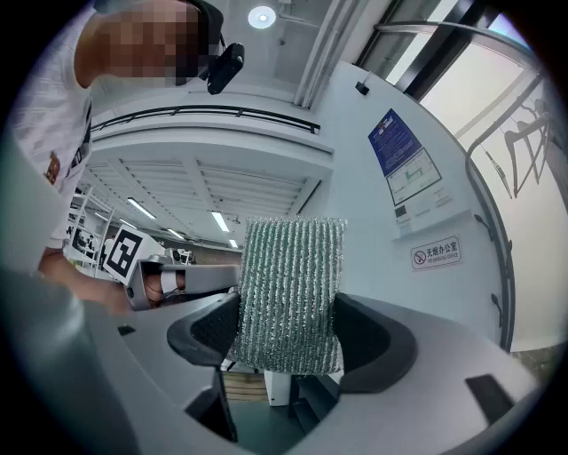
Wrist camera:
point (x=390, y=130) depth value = 650 mm
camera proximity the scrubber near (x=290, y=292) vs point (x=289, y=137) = the scrubber near (x=290, y=292)
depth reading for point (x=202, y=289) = 131 mm
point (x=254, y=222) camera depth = 101 mm
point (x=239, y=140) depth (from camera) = 1339 mm
